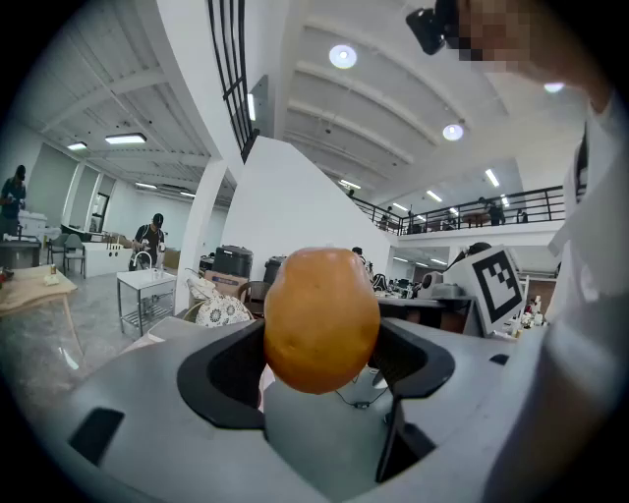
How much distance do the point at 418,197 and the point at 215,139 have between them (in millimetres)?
8477

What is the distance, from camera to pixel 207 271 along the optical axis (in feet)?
5.86

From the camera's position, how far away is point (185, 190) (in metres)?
3.94

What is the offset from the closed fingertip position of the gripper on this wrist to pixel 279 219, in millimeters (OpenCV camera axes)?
(-775, -683, 2835)

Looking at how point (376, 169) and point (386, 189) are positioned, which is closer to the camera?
point (376, 169)

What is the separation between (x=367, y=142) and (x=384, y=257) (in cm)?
455.6

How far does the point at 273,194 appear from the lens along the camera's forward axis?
2910 mm

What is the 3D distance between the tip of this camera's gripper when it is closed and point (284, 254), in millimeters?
2932

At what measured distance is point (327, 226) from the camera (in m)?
3.25

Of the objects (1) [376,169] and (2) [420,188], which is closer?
(2) [420,188]

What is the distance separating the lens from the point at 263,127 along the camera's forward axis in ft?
13.87

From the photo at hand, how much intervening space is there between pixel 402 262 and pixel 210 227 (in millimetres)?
9920

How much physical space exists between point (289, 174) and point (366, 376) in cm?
369.8

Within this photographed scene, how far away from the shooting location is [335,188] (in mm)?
3320

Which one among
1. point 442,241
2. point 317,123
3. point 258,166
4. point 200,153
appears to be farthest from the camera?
point 317,123

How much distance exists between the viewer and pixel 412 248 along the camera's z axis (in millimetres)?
5167

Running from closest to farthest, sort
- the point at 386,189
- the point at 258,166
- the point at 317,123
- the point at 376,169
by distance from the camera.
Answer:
the point at 258,166 → the point at 317,123 → the point at 376,169 → the point at 386,189

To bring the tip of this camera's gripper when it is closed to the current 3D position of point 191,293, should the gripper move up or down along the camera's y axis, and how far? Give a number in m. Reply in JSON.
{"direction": "down", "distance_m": 0.421}

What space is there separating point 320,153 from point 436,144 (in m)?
4.79

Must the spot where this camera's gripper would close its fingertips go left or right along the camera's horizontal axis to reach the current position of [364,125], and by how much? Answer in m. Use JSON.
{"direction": "right", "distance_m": 1.661}

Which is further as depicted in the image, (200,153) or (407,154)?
(407,154)

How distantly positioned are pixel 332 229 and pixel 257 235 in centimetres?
160.3

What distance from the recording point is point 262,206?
285.0cm

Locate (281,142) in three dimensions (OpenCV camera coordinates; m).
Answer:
(-0.831, -2.513, 2.975)

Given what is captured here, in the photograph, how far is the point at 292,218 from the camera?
302.2 centimetres

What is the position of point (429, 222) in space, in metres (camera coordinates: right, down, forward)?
(4.233, -1.045, 4.747)

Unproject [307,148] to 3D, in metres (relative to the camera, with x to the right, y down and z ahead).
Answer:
(-0.451, -4.568, 5.900)
